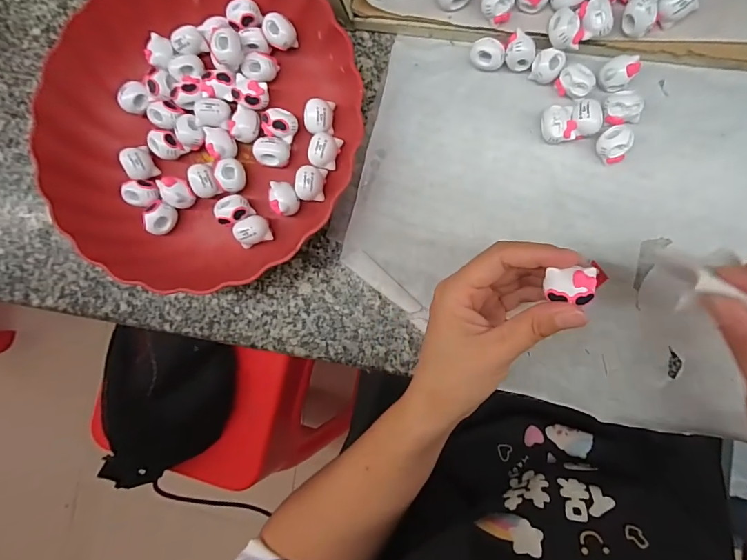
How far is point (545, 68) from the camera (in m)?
0.281
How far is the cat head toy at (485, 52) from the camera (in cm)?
29.7
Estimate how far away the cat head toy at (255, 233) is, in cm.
30.8
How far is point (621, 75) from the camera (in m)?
0.277
